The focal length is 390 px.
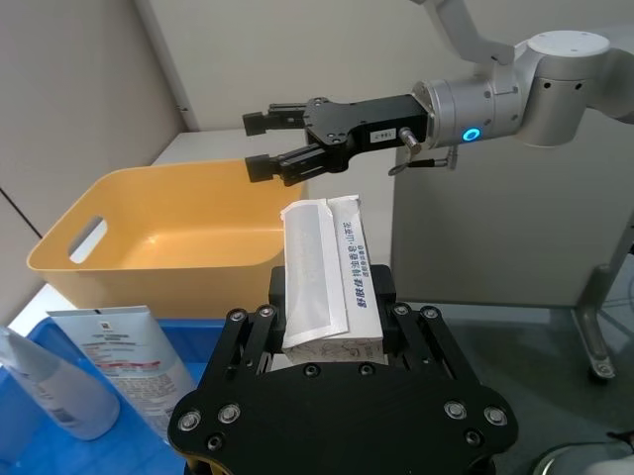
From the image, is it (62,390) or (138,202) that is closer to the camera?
(62,390)

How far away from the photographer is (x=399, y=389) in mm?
107

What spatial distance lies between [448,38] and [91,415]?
450 mm

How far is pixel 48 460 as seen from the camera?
1.230 ft

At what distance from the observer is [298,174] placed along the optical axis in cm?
29.9

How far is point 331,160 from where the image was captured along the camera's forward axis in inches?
12.12

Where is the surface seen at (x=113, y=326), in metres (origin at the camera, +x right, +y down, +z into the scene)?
(-0.140, 0.061, 0.267)

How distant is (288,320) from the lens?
0.15 metres

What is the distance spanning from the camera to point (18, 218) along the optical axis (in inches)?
21.22

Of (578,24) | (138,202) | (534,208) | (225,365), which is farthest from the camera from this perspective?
(534,208)

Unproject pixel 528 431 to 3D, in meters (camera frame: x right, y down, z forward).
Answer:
(0.552, 0.504, 1.000)

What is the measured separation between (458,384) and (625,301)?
5.020 feet

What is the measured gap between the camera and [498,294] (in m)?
1.17

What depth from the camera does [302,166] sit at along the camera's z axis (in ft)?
0.97

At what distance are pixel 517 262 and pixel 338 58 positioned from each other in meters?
0.73

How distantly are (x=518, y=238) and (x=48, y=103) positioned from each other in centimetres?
105.1

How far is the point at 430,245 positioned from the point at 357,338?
98.3cm

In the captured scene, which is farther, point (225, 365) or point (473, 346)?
point (473, 346)

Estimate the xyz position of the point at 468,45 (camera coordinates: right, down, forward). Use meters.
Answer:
(0.115, -0.146, 0.293)

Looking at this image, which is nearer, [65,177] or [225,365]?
[225,365]

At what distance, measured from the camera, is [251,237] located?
574 millimetres

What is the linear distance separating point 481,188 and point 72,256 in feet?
2.81

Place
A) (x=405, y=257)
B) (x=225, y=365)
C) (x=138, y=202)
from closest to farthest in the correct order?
(x=225, y=365), (x=138, y=202), (x=405, y=257)
